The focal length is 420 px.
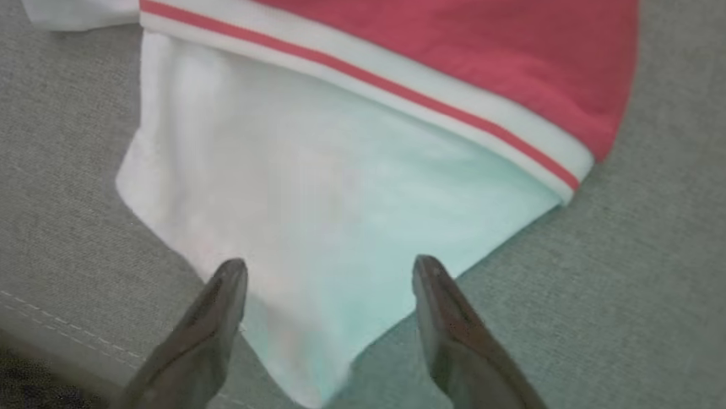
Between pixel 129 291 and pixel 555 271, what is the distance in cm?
16.0

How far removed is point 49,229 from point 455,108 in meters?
0.161

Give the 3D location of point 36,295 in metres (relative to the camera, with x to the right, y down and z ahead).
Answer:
(-0.129, 0.035, 0.149)

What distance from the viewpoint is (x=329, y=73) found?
156 mm

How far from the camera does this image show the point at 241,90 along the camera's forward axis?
15.6cm

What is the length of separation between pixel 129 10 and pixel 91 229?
3.32 inches

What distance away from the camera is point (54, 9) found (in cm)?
15.2

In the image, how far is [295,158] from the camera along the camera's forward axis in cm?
15.6

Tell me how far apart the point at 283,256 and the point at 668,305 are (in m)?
0.142

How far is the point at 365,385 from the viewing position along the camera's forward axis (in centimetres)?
15.3

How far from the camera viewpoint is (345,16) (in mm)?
158

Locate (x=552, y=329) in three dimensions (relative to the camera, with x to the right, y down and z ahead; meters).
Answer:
(0.069, 0.046, 0.155)

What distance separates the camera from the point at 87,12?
153mm

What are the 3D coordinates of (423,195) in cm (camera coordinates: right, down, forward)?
(2.2, -0.3, 15.8)

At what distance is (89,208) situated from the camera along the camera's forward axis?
0.150 m

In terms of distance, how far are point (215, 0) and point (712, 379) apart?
0.749ft

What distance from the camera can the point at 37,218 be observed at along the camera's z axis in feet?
0.491

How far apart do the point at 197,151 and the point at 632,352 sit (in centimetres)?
17.6
